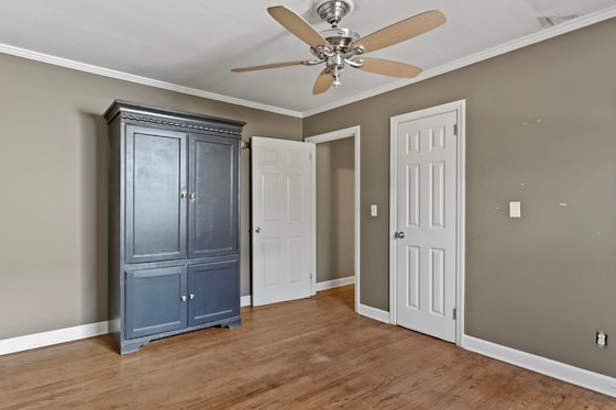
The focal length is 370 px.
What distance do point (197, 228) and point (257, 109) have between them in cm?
191

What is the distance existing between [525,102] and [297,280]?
318cm

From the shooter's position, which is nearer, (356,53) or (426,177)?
(356,53)

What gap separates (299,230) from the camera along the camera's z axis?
4.75 m

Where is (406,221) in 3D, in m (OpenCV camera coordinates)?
(0.97, 0.16, 3.62)

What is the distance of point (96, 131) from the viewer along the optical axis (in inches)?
132

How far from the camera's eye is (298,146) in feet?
15.5

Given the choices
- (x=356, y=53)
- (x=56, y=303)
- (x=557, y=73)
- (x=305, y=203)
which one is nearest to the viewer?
(x=356, y=53)

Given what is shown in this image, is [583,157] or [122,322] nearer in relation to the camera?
[583,157]

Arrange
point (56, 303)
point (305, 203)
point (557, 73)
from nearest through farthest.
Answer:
point (557, 73)
point (56, 303)
point (305, 203)

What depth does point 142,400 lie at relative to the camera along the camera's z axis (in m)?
2.30

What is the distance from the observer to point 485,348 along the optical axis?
3.02 metres

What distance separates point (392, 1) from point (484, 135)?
1401 millimetres

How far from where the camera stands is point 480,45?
9.42ft

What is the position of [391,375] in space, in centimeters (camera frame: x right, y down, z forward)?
(59, 122, 266)

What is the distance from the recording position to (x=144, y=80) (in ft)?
11.9

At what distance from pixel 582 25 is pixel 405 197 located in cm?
185

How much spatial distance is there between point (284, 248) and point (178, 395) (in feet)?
7.95

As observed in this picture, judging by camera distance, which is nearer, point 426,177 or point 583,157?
point 583,157

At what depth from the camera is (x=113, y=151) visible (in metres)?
3.21

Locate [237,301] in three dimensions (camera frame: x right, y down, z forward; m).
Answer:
(-0.70, 0.96, 3.63)

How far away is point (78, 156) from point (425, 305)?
3463 mm

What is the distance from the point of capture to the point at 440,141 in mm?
3314
